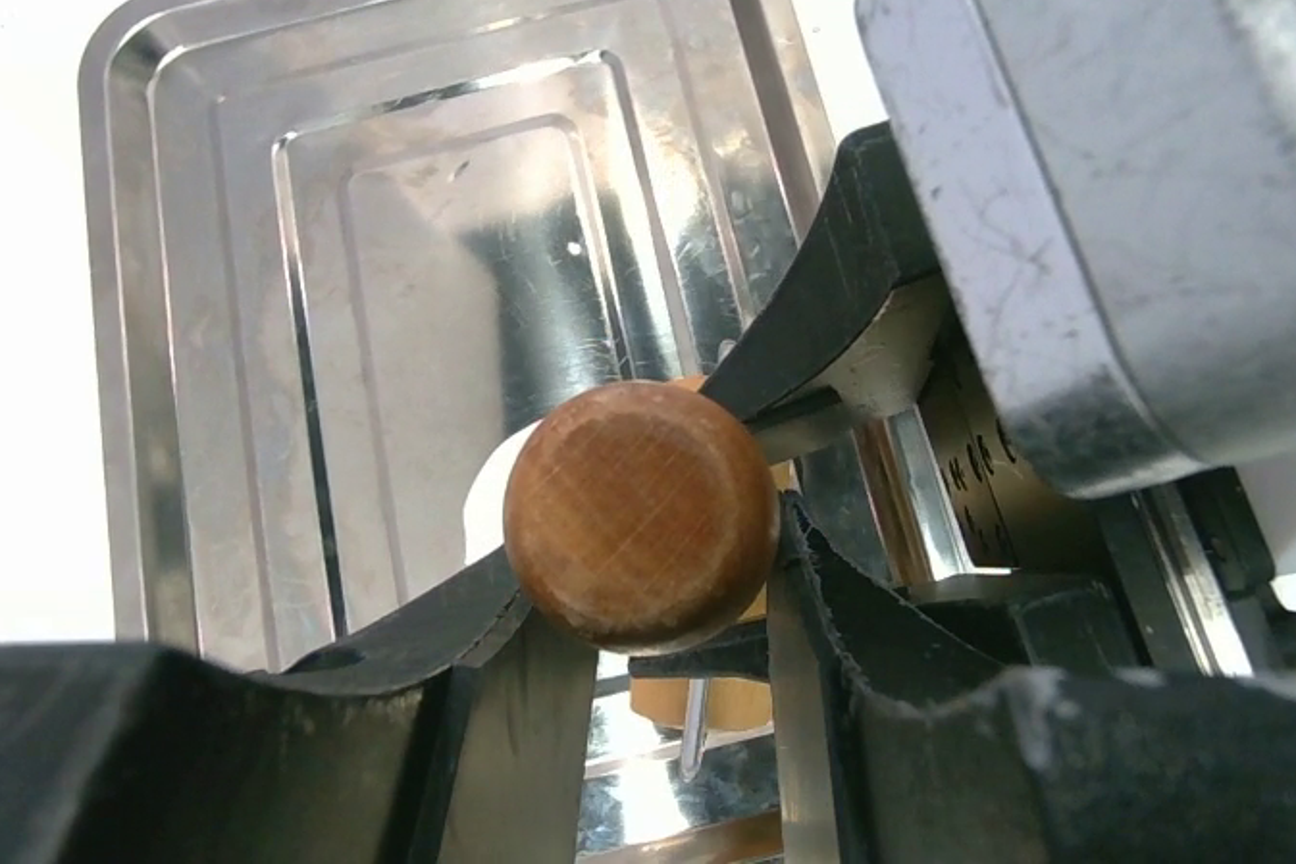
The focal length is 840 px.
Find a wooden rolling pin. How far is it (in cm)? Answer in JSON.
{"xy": [644, 489], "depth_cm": 8.6}
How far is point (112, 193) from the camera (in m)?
0.292
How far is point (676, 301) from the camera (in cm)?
27.6
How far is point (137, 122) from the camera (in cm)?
29.8
